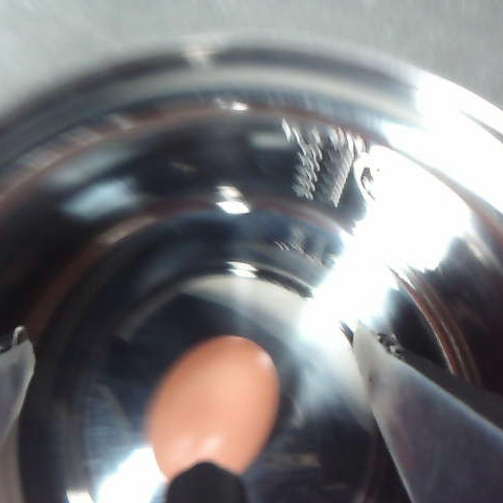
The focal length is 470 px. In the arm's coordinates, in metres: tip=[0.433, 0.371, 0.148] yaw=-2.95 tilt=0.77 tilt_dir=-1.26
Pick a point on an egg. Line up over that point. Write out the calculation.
Egg: at (214, 403)
Spot straight below the gripper: (208, 361)
Offset right in the image ≈ 0.002 m
Offset up in the image ≈ -0.014 m
Image right, in the arm's axes = (cos(yaw), sin(yaw)) = (cos(-2.95), sin(-2.95)) = (-0.982, -0.190)
Image up, in the arm's axes = (-sin(yaw), cos(yaw)) = (0.190, -0.982)
Move = offset right × image right + offset up × image up = 0.002 × (-0.982, -0.190) + (-0.014) × (0.190, -0.982) = (-0.005, 0.013) m
New position = tip + move = (0.433, 0.371) + (-0.005, 0.013) = (0.428, 0.384) m
Distance to move = √((-0.005)² + 0.013²) = 0.014 m
Lined up before the move (within 0.02 m)? 0.014 < 0.02, so yes
